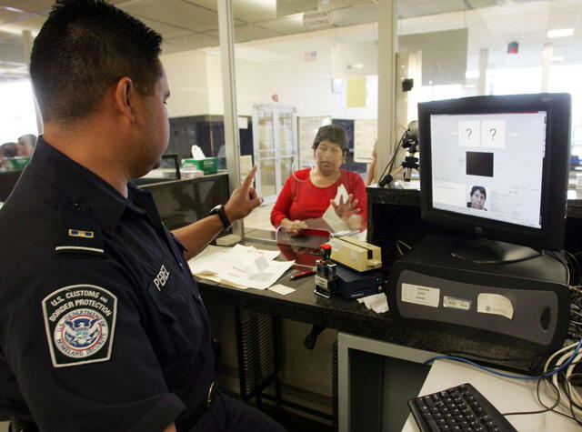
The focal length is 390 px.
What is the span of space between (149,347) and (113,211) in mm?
285

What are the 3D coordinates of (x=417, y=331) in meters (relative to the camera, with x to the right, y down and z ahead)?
(0.36, 0.33, 1.11)

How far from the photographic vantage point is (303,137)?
5.77 m

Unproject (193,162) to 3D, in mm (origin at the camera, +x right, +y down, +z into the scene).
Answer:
(-556, -305, 2229)

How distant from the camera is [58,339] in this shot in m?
0.62

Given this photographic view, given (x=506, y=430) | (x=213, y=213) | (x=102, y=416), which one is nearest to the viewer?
(x=102, y=416)

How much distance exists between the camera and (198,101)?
18.0 feet

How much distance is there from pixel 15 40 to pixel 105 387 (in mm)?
5335

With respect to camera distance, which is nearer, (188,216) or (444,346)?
(444,346)

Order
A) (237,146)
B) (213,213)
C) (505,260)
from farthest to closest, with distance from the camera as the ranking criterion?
(237,146), (213,213), (505,260)

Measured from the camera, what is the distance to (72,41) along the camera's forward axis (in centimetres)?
77

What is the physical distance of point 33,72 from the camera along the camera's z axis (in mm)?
798

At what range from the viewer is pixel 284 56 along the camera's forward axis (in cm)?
509

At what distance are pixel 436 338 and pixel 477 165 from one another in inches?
19.4

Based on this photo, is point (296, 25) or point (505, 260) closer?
point (505, 260)

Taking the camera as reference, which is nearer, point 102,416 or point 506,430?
point 102,416

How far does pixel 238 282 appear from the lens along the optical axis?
147 centimetres

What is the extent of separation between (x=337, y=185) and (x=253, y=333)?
0.97m

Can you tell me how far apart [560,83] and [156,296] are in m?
5.00

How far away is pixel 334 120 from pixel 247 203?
3.36 metres

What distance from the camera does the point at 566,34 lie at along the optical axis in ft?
14.9

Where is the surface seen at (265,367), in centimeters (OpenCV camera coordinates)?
(-13, 78, 202)

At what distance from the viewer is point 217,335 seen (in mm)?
2172
